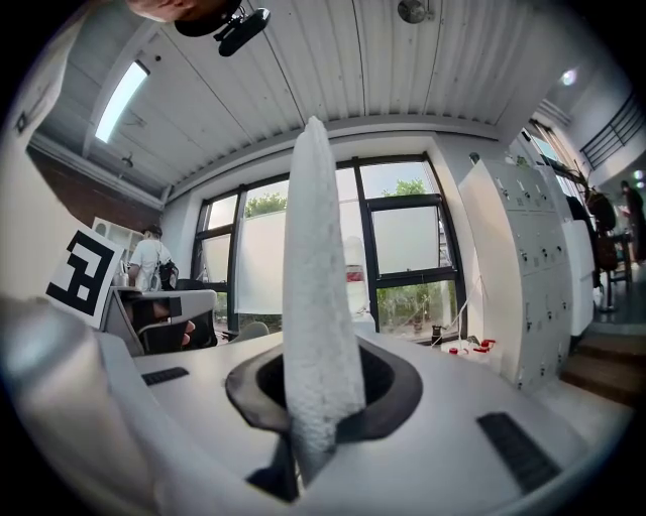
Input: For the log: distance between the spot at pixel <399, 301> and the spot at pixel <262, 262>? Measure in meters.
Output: Just about 1.596 m.
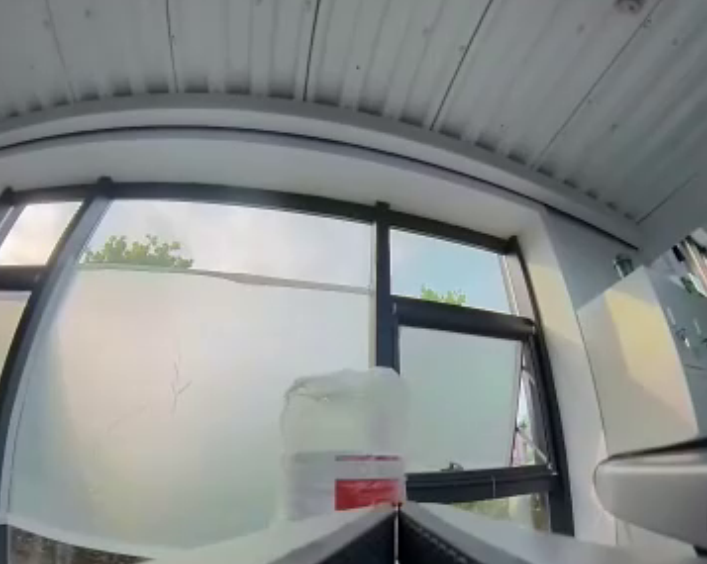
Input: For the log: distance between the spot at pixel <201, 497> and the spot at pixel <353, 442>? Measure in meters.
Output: Just about 0.851 m.
